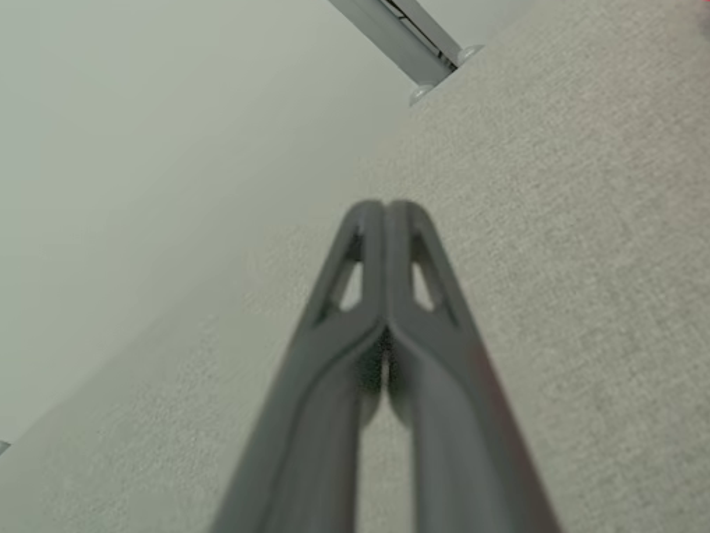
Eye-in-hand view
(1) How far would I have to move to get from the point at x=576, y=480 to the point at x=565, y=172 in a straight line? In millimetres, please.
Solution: Approx. 124 mm.
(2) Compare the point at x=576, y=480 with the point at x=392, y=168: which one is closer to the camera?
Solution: The point at x=576, y=480.
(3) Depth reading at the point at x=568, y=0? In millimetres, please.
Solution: Approx. 370 mm.
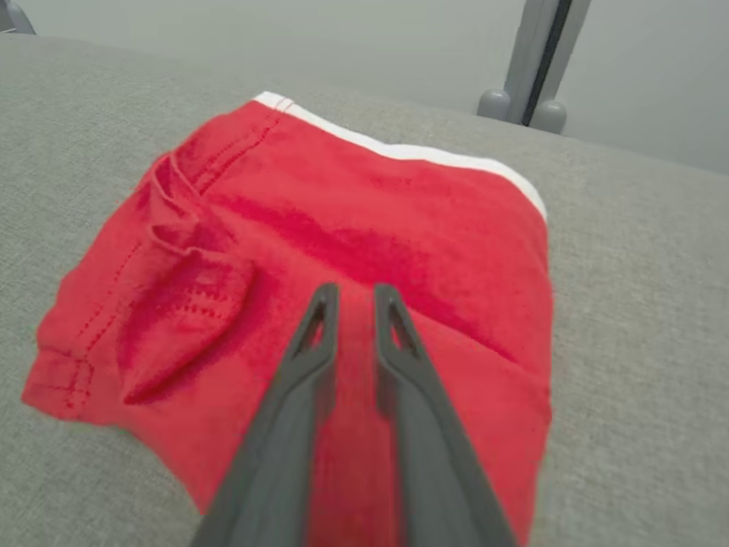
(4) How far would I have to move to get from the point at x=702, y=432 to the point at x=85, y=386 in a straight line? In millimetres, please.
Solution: Approx. 196 mm.
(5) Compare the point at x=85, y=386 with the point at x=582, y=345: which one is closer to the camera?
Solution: The point at x=85, y=386.
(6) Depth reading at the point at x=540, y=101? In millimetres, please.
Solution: Approx. 518 mm.
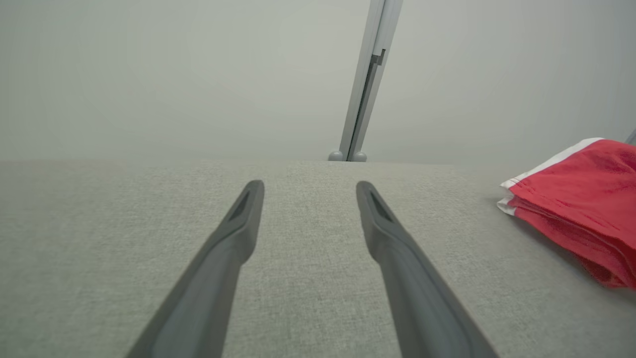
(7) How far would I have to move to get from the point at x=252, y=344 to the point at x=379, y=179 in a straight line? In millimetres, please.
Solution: Approx. 236 mm.
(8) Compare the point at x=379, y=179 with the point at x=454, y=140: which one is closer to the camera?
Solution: The point at x=379, y=179.
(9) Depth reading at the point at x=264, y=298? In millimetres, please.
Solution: Approx. 156 mm.
